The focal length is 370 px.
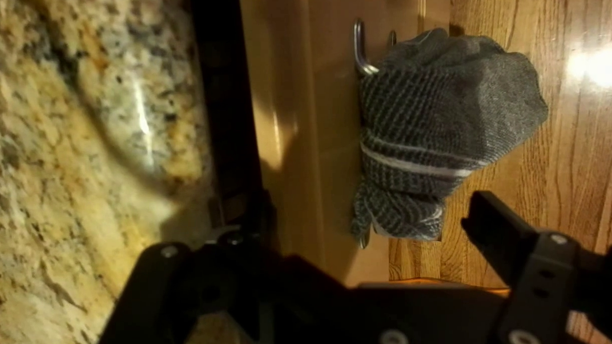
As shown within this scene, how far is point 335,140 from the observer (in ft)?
0.575

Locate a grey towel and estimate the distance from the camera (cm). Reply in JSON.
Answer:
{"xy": [431, 109], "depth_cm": 18.2}

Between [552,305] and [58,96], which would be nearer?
[552,305]

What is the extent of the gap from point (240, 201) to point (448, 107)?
0.123 meters

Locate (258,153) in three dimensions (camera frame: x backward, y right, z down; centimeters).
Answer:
(-15.3, -2.0, -0.8)

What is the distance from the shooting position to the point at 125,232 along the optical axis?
12.4cm

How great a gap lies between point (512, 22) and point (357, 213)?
32.59 inches

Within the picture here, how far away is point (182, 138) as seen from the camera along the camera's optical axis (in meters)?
0.115

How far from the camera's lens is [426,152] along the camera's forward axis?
0.184 m

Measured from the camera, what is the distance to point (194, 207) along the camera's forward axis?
4.83 inches

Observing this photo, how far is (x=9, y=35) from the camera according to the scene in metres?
0.119

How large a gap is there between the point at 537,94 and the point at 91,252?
489 millimetres

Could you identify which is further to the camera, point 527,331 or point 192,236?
point 192,236

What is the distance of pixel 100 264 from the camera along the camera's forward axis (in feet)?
0.454

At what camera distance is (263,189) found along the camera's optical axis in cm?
15.4

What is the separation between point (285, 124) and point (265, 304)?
0.074 m

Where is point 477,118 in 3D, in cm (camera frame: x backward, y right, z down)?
(-24.5, 11.4, -3.6)

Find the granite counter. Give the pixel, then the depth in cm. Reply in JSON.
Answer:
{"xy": [80, 169], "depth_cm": 12.4}
